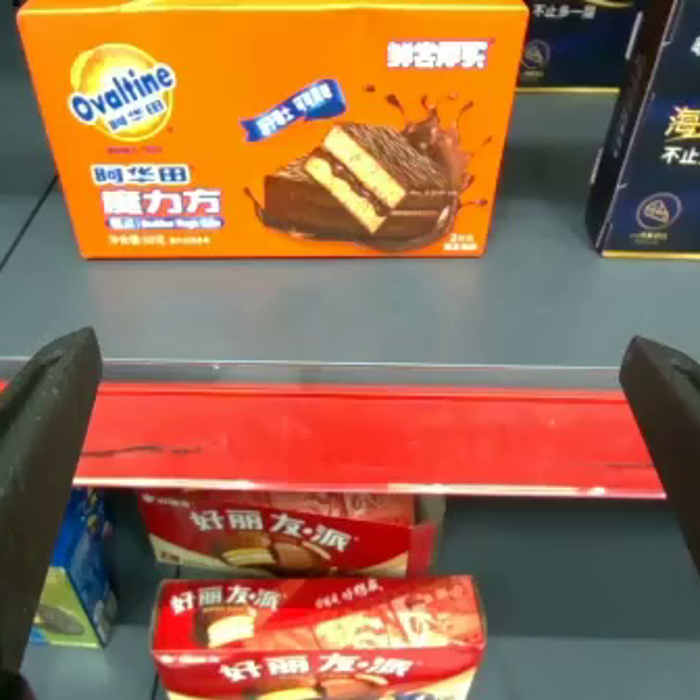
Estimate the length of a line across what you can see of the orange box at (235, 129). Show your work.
Actual size ≈ 17.0 cm
Endpoints: (46, 129), (505, 129)
Apparent size = 505 - 46 = 459 px
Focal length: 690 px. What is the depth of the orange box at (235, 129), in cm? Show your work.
Distance from the camera = focal length * actual size / apparent size = 690 * 17.0 / 459 = 25.6 cm
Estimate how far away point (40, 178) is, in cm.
35.1
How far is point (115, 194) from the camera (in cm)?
27.3
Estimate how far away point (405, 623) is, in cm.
49.1
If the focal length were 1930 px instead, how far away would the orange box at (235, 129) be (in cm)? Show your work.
Distance from the camera = focal length * actual size / apparent size = 1930 * 17.0 / 459 = 71.5 cm
